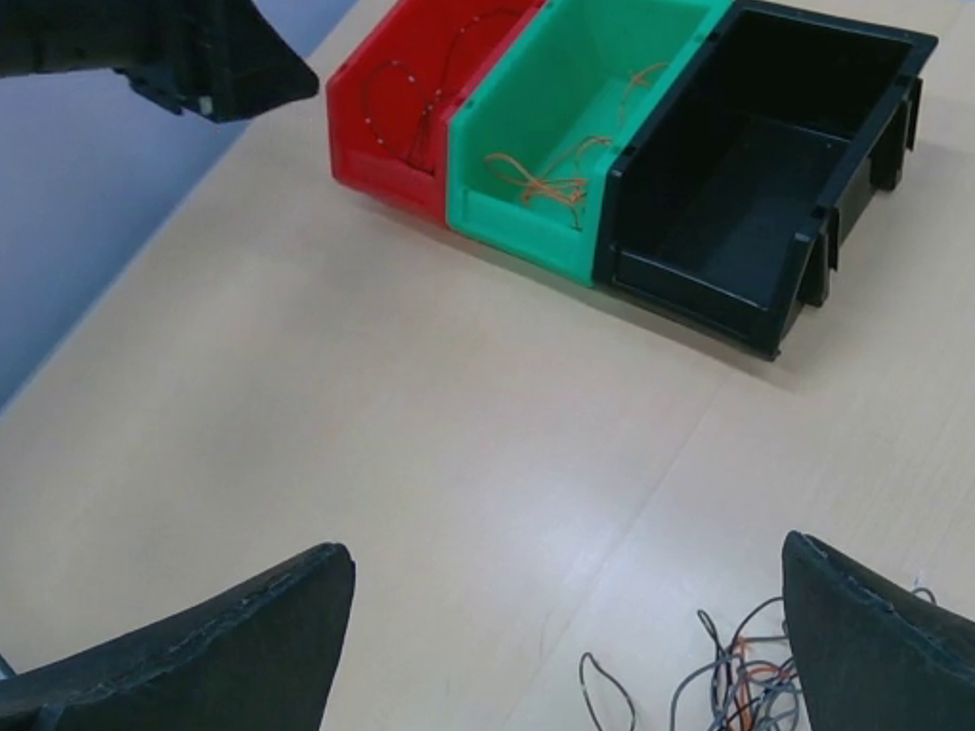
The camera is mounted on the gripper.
Side offset from my fingertips to the black plastic bin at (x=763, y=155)? No need to be exact.
right: 0.12 m
If we only count the gripper's forward direction, how far is the black plastic bin from the fingertips? No need to be exact.
0.37 m
